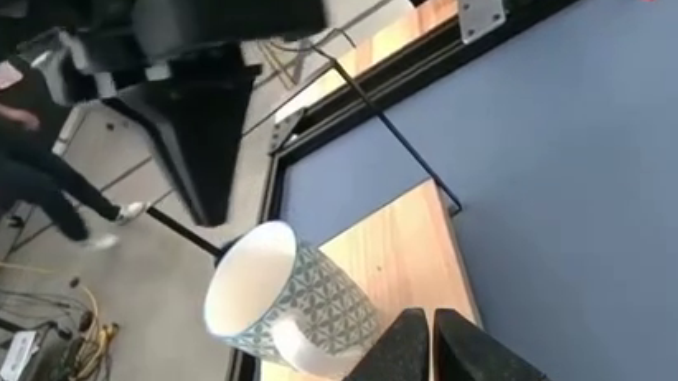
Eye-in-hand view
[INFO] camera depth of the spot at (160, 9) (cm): 18.0
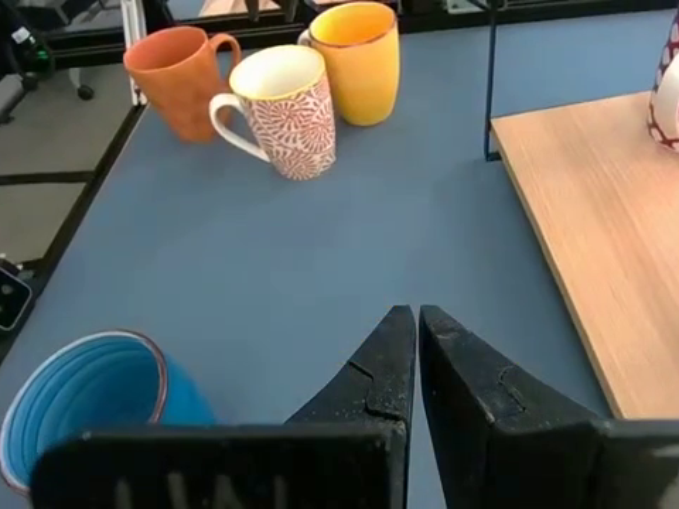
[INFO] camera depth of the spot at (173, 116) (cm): 52.5
